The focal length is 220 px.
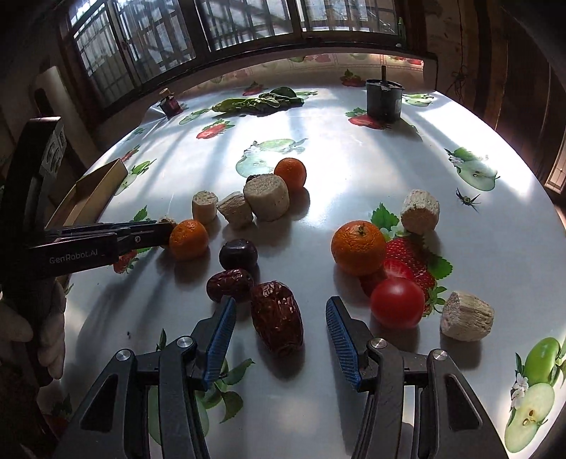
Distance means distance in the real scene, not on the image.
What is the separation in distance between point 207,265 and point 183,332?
0.056 metres

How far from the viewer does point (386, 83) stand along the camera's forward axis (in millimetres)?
239

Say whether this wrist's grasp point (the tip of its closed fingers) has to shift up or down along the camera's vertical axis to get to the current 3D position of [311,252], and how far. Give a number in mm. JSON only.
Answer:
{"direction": "up", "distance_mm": 30}

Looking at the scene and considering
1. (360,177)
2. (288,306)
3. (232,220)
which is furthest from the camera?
(360,177)

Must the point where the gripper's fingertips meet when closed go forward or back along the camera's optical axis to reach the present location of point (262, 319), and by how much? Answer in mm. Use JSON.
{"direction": "back", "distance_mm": 19}

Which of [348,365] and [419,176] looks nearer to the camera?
[348,365]

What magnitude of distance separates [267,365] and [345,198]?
144 millimetres

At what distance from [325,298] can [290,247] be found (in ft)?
0.156

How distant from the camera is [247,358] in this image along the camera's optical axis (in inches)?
4.63

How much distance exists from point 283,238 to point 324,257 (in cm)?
3.6

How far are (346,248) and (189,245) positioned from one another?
11.1cm

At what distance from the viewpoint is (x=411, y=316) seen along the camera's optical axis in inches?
3.61

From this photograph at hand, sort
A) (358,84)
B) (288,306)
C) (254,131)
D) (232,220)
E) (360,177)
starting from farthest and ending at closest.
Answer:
(358,84) → (254,131) → (360,177) → (232,220) → (288,306)

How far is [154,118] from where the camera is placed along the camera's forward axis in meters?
0.562

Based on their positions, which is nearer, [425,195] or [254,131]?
[425,195]

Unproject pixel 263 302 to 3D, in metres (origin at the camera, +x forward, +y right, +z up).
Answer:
(0.115, -0.009, -0.032)

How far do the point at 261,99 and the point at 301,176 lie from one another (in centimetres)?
26.4

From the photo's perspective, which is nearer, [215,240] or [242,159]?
[215,240]

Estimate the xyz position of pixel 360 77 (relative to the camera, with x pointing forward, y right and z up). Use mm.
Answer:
(408, 207, 427)

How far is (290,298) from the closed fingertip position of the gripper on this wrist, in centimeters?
1.5

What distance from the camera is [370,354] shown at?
7.1 cm

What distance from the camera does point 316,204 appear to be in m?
0.182

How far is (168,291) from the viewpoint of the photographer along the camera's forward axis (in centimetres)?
15.7

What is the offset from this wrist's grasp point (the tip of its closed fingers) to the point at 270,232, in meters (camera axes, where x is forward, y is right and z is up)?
(0.043, -0.008, 0.045)

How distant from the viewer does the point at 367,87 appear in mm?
251

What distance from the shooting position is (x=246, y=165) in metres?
0.239

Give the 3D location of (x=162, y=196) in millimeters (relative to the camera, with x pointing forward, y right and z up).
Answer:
(241, -148, 60)
